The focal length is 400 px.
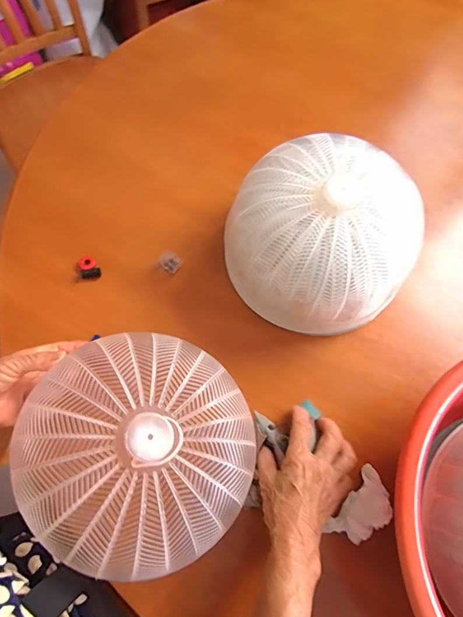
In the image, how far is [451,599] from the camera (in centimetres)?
38.2

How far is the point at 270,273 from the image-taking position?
45.5 centimetres

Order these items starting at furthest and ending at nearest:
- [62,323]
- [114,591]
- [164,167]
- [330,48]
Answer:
[330,48]
[164,167]
[62,323]
[114,591]

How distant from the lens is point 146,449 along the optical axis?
1.104 ft

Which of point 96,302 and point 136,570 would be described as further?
point 96,302

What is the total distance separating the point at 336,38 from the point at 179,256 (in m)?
0.55

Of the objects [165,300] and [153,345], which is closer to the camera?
[153,345]

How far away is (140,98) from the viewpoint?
668 millimetres

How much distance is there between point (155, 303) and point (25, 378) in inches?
7.48

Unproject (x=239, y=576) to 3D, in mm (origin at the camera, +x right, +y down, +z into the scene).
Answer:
(9, 290, 431)

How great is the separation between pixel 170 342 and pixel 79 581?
235mm

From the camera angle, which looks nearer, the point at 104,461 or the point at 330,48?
the point at 104,461

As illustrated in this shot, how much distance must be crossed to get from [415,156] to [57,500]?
2.471 ft

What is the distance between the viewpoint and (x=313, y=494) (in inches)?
14.92

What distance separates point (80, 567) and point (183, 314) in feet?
1.01

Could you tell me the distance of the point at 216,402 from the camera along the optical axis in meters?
0.38

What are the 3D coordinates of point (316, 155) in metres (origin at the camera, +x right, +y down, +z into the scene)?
(0.099, -0.177, 0.463)

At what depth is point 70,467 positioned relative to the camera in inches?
12.83

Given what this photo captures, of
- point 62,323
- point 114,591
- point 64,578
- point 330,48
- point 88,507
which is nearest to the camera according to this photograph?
point 88,507

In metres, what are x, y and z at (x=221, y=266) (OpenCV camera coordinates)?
(-0.014, -0.060, 0.567)

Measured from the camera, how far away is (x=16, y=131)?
117.7cm

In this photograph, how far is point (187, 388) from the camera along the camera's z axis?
0.38m

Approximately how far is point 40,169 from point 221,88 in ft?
1.14
